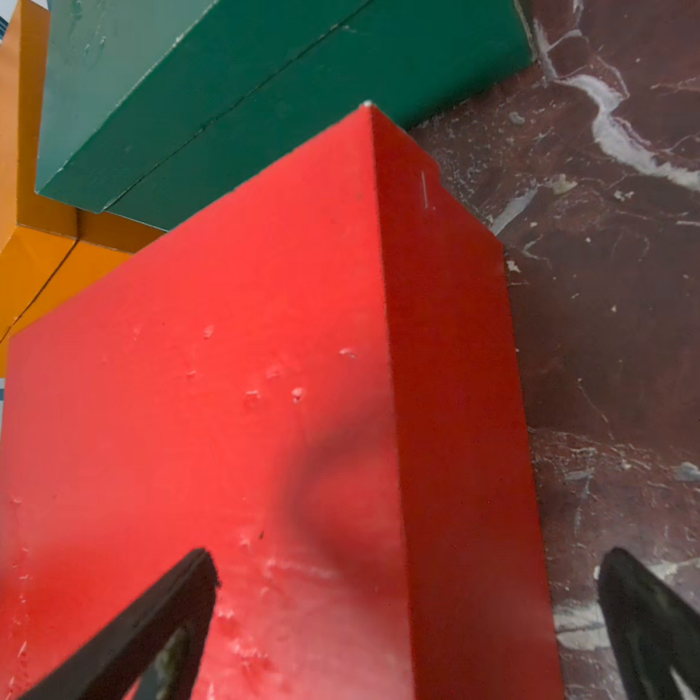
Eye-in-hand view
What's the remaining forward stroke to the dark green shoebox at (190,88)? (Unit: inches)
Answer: 7.1in
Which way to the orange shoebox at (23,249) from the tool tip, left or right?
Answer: left
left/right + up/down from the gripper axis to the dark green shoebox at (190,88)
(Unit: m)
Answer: left: 0.116m; up: 0.108m
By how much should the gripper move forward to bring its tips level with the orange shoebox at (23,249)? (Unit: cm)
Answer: 27.0cm
